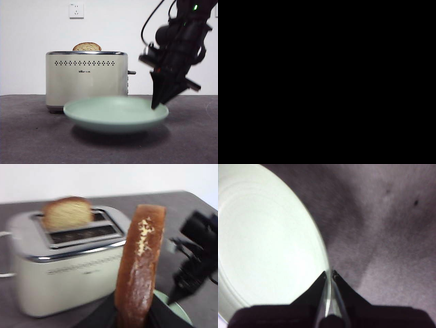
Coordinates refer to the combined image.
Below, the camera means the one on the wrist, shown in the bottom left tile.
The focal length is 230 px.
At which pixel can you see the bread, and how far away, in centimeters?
[139,262], 9.7 centimeters

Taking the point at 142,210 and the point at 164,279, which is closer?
the point at 142,210

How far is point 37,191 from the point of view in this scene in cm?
87.1

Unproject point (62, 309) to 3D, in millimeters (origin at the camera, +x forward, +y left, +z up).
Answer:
(511, 98, -135)

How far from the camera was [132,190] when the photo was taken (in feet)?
3.487

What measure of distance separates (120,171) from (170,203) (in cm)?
27.7

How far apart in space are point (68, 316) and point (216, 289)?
0.424 m

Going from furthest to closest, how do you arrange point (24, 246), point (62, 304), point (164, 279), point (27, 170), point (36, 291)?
1. point (27, 170)
2. point (164, 279)
3. point (62, 304)
4. point (36, 291)
5. point (24, 246)

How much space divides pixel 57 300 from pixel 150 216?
0.417 m

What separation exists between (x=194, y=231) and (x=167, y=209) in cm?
56.2

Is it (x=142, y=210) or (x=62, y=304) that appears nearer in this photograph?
(x=142, y=210)

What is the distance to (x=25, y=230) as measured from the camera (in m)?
0.455

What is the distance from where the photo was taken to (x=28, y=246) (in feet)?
1.385

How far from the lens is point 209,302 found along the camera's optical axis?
0.617 metres

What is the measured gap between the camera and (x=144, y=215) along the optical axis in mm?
105

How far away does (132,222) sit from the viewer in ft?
0.349

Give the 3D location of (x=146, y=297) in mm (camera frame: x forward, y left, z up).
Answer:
(97, -16, -22)

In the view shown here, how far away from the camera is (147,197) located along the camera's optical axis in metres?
1.073
